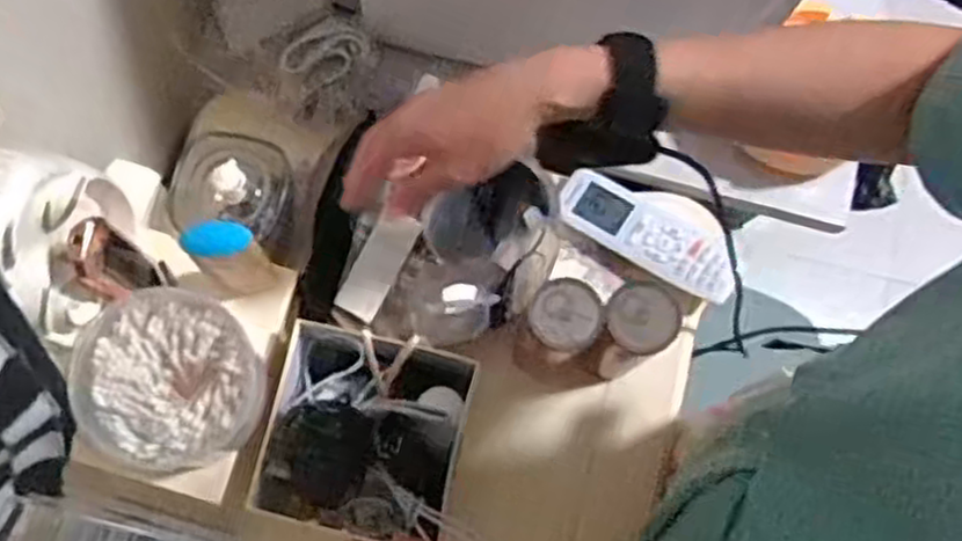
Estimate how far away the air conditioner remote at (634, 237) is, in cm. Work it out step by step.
Edge pixels: (559, 190), (731, 271)
Physical size ≈ 16.1 cm
Apparent size = √((731 − 559)² + (271 − 190)²) = 190 px
Focal length ≈ 850 px
Distance = focal length × physical size ÷ apparent size = 850 × 16.1 ÷ 190 = 72.0 cm
